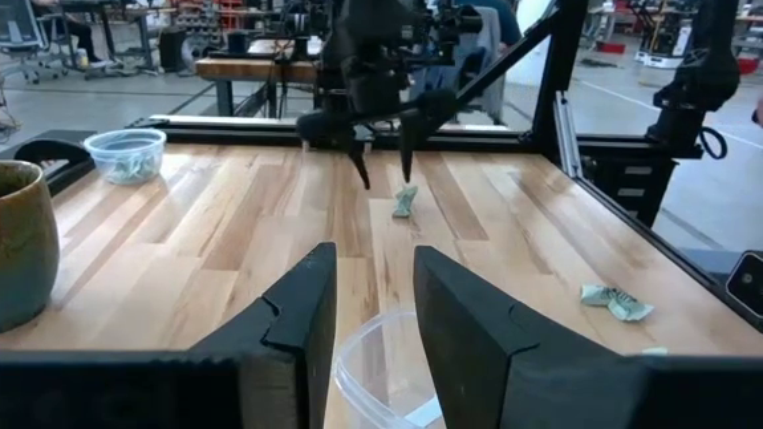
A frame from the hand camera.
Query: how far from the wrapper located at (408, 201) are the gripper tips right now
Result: Measured at the fingertips, my distance to the wrapper located at (408, 201) is 44.8 cm.
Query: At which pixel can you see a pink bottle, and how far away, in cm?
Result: This photo doesn't show any pink bottle.
